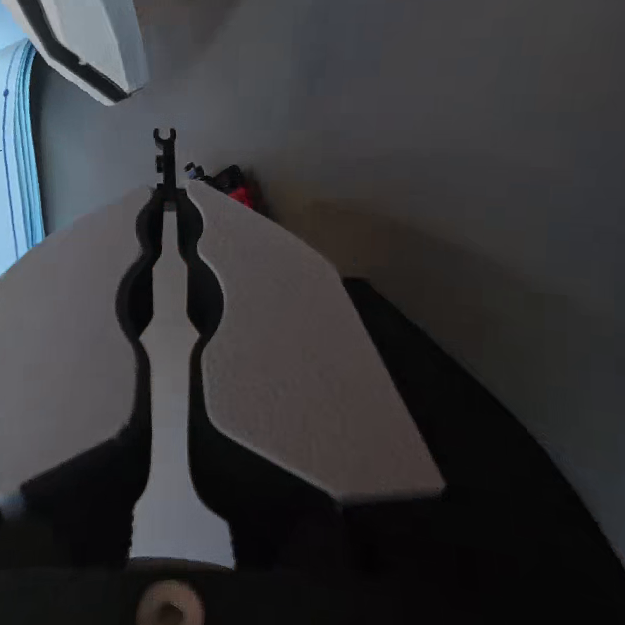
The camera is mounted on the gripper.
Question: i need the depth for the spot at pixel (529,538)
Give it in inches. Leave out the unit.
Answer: 2.8

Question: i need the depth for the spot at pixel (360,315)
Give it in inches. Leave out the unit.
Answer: 3.7

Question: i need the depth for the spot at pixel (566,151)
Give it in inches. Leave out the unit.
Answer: 5.4

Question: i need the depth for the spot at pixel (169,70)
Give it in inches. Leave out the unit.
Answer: 7.4

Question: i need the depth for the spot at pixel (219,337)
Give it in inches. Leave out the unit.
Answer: 3.3

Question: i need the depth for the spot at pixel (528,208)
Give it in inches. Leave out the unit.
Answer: 5.6

